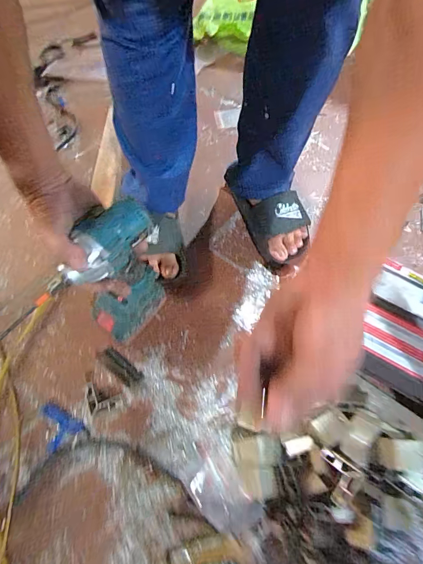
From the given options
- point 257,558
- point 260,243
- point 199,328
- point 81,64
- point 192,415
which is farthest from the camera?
point 81,64

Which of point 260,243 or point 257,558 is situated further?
point 260,243

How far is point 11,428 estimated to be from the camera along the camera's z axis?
1.742 ft

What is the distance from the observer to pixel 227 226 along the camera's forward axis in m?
0.725

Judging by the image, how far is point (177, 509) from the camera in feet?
1.580

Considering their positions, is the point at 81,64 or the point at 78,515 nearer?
the point at 78,515

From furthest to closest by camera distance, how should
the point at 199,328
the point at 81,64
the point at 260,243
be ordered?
1. the point at 81,64
2. the point at 260,243
3. the point at 199,328

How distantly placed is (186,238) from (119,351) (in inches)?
10.28

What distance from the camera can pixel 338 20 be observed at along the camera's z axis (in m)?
0.390

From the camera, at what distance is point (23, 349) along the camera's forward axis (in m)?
0.590

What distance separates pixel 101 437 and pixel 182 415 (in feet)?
0.412

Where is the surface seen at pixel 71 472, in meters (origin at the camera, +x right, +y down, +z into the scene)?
(-0.202, 0.274, 0.503)

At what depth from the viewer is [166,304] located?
0.631 metres

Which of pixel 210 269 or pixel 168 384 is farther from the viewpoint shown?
pixel 210 269

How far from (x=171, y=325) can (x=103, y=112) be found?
0.789m

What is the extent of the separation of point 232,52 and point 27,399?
101.0 cm

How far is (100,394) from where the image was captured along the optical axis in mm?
553

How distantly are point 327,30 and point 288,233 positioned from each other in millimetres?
339

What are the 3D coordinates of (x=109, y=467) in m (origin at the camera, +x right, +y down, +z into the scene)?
(-0.149, 0.270, 0.507)

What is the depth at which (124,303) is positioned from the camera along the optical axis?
542 mm

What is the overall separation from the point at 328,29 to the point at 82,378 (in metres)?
0.589

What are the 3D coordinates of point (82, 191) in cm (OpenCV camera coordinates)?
(-16.1, -11.2, 43.4)

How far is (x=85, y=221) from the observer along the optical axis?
42.1 centimetres
